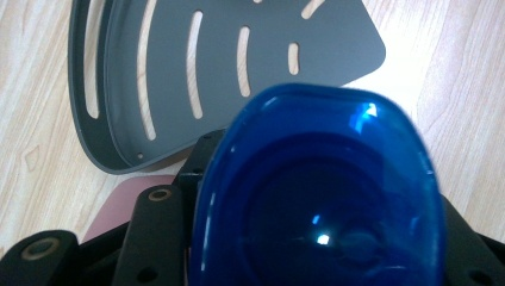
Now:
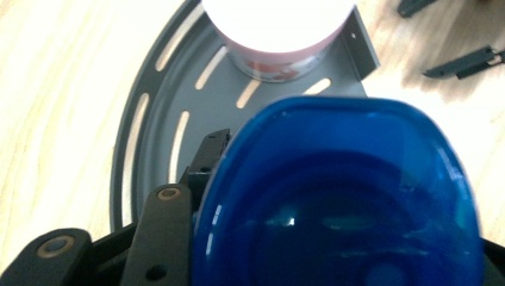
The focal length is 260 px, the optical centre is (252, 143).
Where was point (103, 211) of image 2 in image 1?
[67, 110]
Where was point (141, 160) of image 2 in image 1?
[106, 49]
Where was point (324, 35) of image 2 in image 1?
out of view
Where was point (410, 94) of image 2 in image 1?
out of view
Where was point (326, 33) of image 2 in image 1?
out of view
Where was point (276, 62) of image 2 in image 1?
out of view
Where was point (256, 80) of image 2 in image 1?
out of view
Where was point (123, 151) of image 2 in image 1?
[82, 22]
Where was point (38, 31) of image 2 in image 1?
out of view
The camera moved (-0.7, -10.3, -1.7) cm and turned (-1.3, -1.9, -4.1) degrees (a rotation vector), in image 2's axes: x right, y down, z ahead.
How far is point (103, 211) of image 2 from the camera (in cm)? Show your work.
Match in image 1: (67, 110)
Lens distortion: small
Without the rotation = (67, 110) rotated by (1.3, 1.9, 4.1) degrees = (82, 92)
Disparity in y = 92 - 211 = -119 px
Pixels from centre = 92 - 143 = -51 px
Depth = (focal length * move down - pixels from centre * move ahead) / disparity = (260 * (-10.3) - (-51) * (-1.7)) / (-119) = (-2678 - 86.7) / (-119) = -2764.7 / (-119) = 23.2 cm
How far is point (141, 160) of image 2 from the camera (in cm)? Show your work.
Match in image 1: (106, 49)
Lens distortion: small
Without the rotation = (106, 49) rotated by (1.3, 1.9, 4.1) degrees = (123, 34)
Disparity in y = 34 - 160 = -126 px
Pixels from centre = 34 - 143 = -109 px
Depth = (focal length * move down - pixels from centre * move ahead) / disparity = (260 * (-10.3) - (-109) * (-1.7)) / (-126) = (-2678 - 185.3) / (-126) = -2863.3 / (-126) = 22.7 cm
